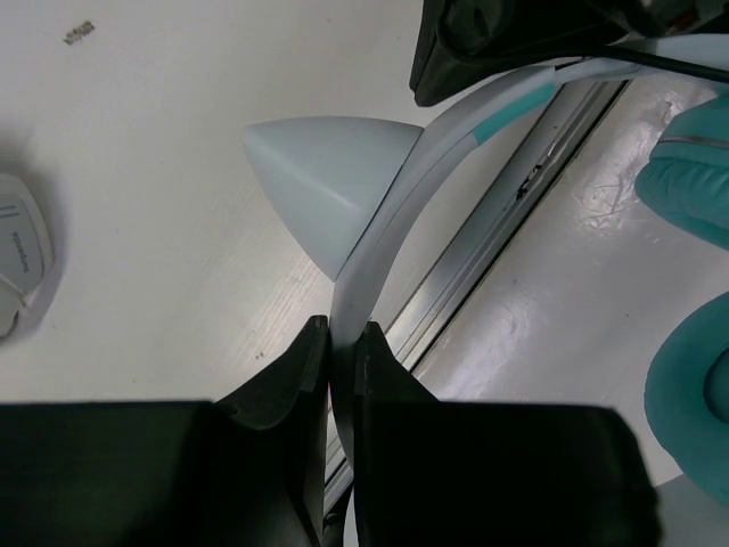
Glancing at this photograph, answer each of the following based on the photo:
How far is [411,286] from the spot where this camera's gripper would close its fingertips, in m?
0.261

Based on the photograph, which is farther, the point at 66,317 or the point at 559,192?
the point at 66,317

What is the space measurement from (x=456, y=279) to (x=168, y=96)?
30.9 cm

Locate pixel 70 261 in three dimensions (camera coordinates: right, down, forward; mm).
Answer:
(-287, -16, 431)

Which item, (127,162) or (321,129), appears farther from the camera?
(127,162)

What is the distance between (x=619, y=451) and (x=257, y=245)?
1.311ft

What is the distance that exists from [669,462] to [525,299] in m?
0.201

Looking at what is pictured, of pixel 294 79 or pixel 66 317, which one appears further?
pixel 66 317

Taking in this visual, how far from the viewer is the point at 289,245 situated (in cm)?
41.0

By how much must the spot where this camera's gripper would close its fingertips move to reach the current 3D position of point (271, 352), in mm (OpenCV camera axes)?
(-82, 55, 276)

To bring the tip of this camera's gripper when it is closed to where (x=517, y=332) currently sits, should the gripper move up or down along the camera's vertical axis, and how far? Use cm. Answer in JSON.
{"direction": "down", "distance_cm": 3.2}

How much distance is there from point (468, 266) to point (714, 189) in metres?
0.274

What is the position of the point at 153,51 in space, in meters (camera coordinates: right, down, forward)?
(-0.190, -0.203, 0.398)

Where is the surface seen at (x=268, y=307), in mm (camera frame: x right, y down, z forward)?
(-90, 28, 420)

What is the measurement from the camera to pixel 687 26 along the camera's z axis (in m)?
0.121

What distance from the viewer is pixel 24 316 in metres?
0.442

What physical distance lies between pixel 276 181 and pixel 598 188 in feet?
1.101

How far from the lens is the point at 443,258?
0.400m

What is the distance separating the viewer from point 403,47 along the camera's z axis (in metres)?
0.379

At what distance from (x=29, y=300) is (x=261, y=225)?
0.824 feet

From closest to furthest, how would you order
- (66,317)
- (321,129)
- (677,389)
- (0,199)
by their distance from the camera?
(321,129)
(677,389)
(0,199)
(66,317)

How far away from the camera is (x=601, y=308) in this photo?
1.273ft

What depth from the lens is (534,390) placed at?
403 millimetres

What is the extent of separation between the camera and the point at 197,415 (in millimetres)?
34

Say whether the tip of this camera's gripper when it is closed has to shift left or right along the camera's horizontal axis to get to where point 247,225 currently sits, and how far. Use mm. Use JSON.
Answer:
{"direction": "left", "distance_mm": 101}

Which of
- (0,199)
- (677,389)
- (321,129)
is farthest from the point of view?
(0,199)

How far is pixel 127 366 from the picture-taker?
440mm
